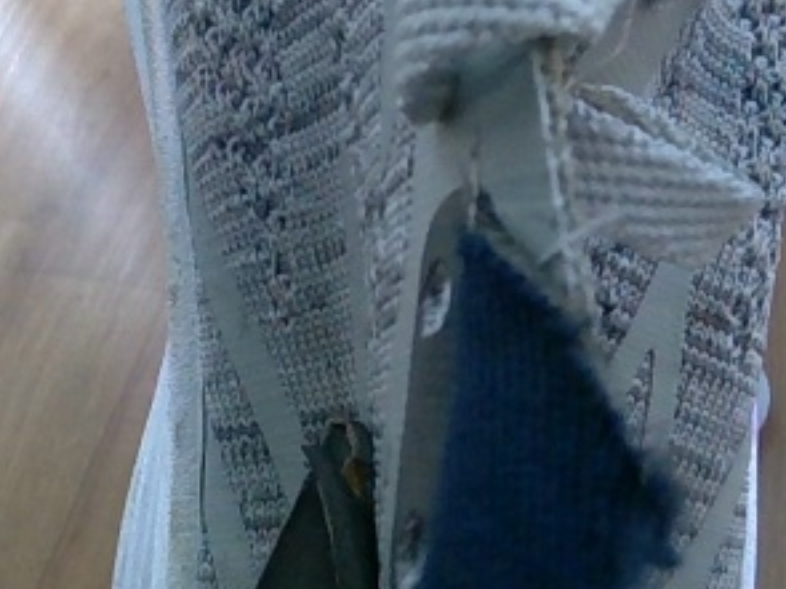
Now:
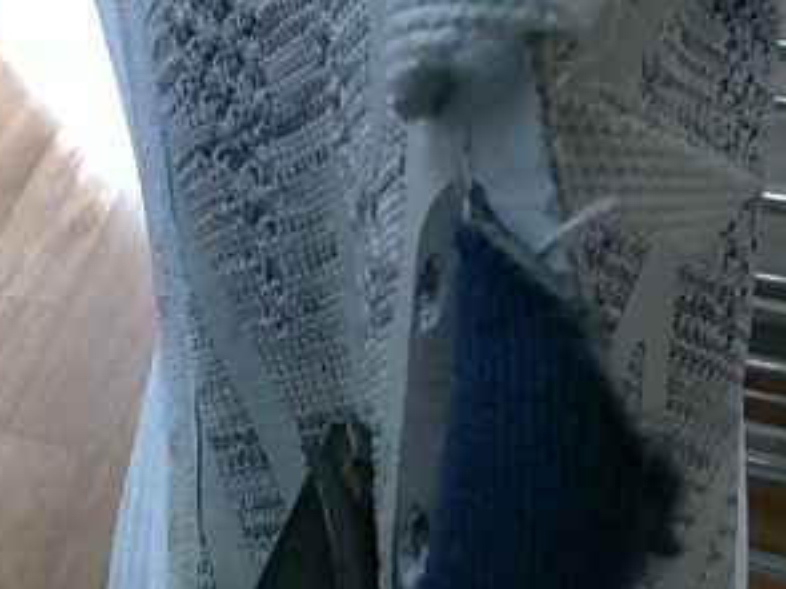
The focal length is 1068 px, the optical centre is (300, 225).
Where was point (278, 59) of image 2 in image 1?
moved
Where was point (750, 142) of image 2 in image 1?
on the gripper
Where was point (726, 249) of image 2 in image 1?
on the gripper
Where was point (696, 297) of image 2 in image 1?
on the gripper
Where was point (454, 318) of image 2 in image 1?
on the gripper
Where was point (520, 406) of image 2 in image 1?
on the gripper
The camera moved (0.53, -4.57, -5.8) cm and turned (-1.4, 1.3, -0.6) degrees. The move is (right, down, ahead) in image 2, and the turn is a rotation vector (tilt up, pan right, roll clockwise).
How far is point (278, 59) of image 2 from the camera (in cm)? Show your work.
Same point in image 1: it moved, so can't triangulate
Depth ≈ 10.4 cm
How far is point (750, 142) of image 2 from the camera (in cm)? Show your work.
Same point in image 1: it moves with the camera, so can't triangulate
Depth ≈ 10.2 cm
